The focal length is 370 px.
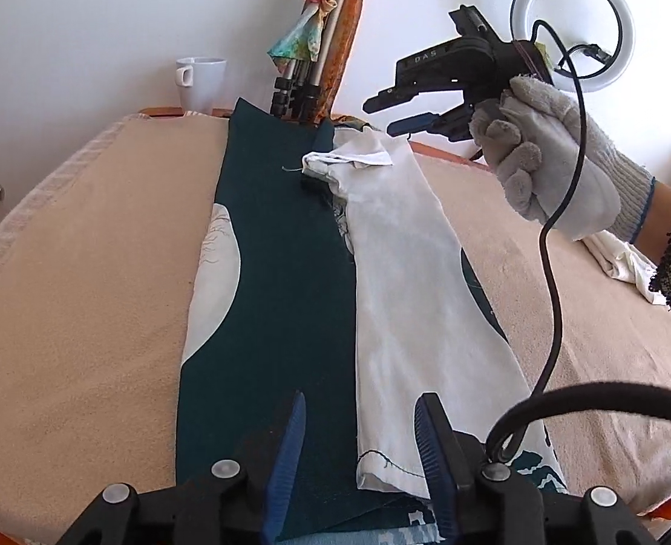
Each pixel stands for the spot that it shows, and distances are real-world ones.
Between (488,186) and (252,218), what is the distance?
0.414m

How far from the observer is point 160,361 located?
19.3cm

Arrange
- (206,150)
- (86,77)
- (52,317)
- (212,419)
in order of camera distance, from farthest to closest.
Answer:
(86,77) > (206,150) > (52,317) > (212,419)

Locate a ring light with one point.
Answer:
[572,28]

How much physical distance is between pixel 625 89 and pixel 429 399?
89.4 centimetres

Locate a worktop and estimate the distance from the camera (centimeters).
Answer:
[66, 319], 19.7 centimeters

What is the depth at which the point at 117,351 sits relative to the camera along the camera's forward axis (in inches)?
7.49

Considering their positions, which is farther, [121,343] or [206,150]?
[206,150]

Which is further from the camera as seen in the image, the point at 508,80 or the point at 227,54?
the point at 227,54

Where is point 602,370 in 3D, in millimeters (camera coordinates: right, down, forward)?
(246, 86, 270)

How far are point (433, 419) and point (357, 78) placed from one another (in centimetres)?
63.1

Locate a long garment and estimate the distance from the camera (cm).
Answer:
(284, 319), 23.5 cm

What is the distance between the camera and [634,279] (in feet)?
1.419

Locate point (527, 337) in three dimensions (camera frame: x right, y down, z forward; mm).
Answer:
(162, 53, 280)

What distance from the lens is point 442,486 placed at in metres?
0.072

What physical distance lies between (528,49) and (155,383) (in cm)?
34.6

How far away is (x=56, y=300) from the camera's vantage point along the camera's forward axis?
0.206 meters

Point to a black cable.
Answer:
(549, 272)

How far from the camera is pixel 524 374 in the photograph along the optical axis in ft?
0.803

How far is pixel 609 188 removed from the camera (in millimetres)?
196

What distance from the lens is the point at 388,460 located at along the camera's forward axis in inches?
6.19
